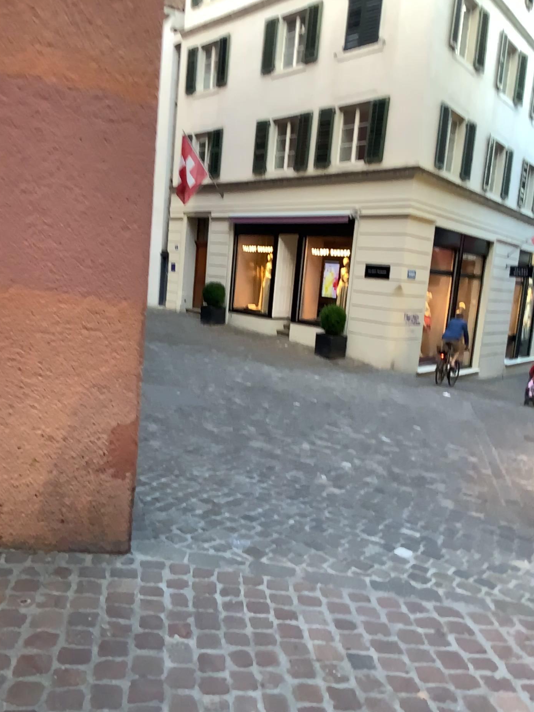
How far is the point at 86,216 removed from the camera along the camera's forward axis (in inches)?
92.9

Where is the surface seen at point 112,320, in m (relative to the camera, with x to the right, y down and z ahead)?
(-0.61, -0.14, 2.44)

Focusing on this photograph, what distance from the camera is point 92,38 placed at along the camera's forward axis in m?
2.27

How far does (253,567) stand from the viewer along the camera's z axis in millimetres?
2601

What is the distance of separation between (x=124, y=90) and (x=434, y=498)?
9.99 ft

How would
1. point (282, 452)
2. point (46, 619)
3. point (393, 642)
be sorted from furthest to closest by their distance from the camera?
point (282, 452) → point (393, 642) → point (46, 619)

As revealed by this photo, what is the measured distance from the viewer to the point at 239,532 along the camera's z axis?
2959 millimetres

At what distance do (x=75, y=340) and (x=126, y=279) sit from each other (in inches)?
12.3

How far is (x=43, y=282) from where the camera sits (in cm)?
236

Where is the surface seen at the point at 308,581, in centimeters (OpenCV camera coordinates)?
(17, 93, 254)

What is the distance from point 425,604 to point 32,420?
1.73 meters

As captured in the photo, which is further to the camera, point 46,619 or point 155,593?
point 155,593

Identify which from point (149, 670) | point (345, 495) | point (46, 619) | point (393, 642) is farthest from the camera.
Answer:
point (345, 495)

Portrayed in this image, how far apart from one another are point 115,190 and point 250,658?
1745mm

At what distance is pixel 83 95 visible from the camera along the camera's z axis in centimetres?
229

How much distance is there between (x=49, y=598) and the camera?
84.6 inches

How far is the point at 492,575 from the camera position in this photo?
9.28ft

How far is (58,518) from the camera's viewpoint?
251cm

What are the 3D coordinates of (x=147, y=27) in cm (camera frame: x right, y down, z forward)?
(-45, -124, 229)

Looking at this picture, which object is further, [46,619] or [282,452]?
[282,452]

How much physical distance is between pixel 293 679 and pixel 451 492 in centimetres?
257

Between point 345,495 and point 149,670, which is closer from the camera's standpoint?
point 149,670

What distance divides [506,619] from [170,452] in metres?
2.52
